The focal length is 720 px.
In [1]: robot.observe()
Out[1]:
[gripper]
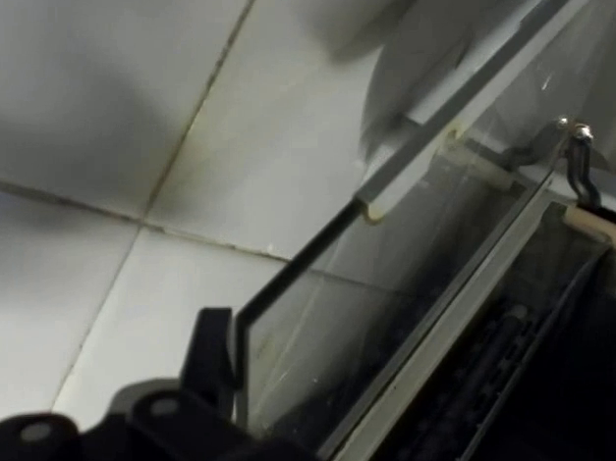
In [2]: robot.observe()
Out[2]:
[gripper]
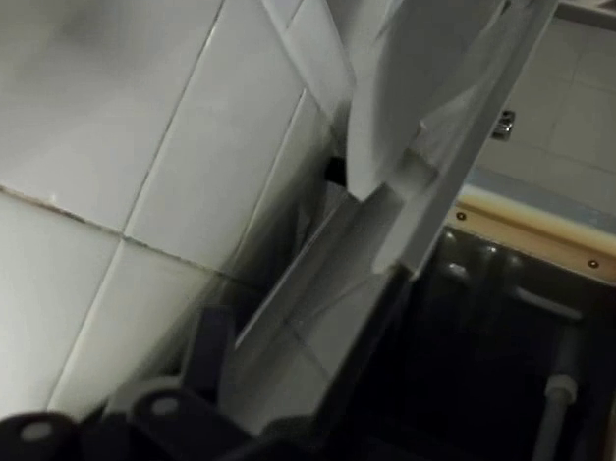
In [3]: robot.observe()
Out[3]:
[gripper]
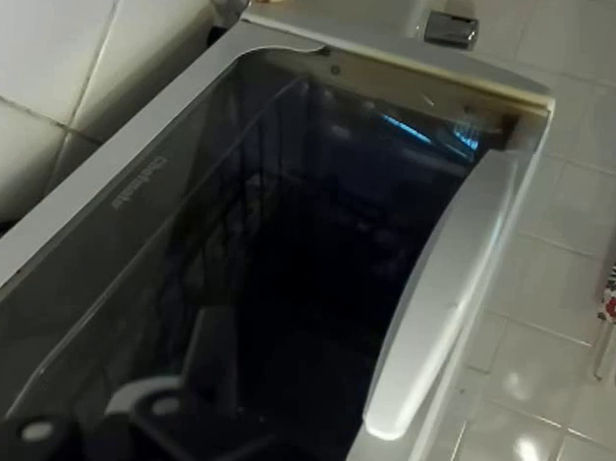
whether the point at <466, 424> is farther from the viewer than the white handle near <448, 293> Yes.
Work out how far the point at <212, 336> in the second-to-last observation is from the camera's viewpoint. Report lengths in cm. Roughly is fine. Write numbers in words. Fourteen centimetres.
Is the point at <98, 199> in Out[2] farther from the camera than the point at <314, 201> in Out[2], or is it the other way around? The point at <314, 201> in Out[2].
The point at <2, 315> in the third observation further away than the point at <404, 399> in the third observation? Yes.
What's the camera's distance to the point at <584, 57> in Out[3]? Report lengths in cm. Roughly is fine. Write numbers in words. Ninety-seven centimetres.
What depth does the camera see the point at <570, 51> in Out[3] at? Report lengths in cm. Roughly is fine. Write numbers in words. Ninety-eight centimetres.
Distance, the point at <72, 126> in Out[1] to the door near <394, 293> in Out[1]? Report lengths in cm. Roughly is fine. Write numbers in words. Twenty-four centimetres.
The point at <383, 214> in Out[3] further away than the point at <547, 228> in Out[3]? No.
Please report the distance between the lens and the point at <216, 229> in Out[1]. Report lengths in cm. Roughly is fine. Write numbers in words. Nineteen centimetres.
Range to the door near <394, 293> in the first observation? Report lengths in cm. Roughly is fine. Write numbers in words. Thirty-five centimetres.
